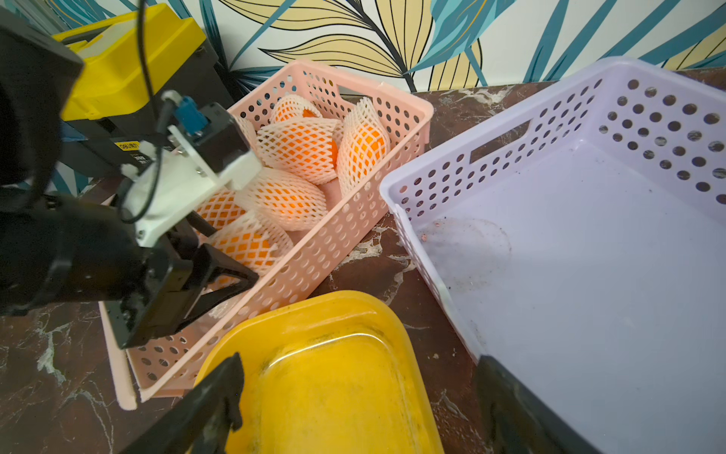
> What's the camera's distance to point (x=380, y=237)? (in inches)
About 11.5 inches
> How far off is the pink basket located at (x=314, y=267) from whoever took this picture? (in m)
About 0.253 metres
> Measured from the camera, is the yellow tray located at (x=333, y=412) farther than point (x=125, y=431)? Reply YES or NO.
NO
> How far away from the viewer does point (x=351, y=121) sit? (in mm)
About 315 millimetres
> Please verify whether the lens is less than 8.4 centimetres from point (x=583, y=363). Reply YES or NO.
NO
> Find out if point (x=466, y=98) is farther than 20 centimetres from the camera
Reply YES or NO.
YES
